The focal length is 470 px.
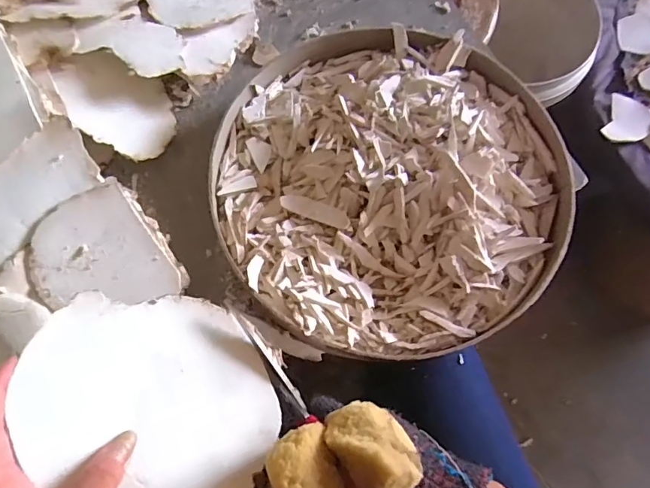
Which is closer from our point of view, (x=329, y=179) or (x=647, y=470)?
(x=329, y=179)

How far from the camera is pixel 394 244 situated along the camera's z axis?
1.306ft

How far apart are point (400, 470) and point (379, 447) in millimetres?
16

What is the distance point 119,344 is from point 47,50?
0.932 feet

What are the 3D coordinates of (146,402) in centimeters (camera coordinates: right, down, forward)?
(-11.1, 9.8, 28.8)

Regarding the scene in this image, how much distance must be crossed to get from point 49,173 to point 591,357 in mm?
908

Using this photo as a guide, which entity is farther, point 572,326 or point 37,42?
point 572,326

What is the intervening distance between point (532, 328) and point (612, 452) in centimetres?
26.0

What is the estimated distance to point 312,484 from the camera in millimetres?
248

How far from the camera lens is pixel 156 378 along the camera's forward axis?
0.971ft

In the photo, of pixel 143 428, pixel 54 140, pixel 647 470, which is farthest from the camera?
pixel 647 470

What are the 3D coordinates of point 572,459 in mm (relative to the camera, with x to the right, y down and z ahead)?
(445, 389, 833)

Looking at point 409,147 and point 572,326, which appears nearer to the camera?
point 409,147

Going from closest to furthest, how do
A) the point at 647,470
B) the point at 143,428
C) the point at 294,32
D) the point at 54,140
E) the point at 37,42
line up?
the point at 143,428 → the point at 54,140 → the point at 37,42 → the point at 294,32 → the point at 647,470

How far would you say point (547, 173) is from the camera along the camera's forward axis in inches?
16.77

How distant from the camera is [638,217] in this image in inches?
29.16

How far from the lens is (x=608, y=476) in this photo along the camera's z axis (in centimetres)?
83.0

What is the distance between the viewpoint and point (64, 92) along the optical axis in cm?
42.1

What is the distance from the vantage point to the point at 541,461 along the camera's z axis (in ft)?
2.731

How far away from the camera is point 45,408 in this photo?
0.892ft

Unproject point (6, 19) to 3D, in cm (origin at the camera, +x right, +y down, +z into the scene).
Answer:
(-28.1, -19.8, 42.1)

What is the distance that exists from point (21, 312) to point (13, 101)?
16.5cm

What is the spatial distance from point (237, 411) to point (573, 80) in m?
0.724
